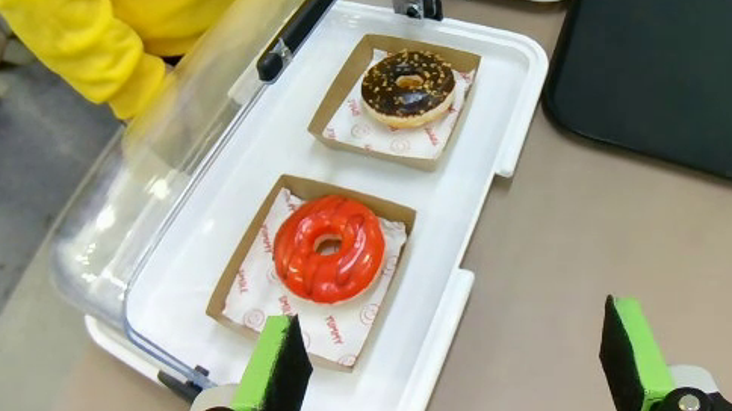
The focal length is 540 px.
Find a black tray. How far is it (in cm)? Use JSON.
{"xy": [661, 70], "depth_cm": 56.3}
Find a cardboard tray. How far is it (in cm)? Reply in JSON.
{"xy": [466, 62], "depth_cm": 55.7}
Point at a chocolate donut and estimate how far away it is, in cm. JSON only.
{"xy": [409, 86], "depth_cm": 53.0}
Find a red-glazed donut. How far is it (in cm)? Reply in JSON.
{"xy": [322, 278], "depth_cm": 41.3}
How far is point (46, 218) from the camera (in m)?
1.669
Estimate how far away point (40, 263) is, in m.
1.558
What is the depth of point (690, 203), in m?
0.470
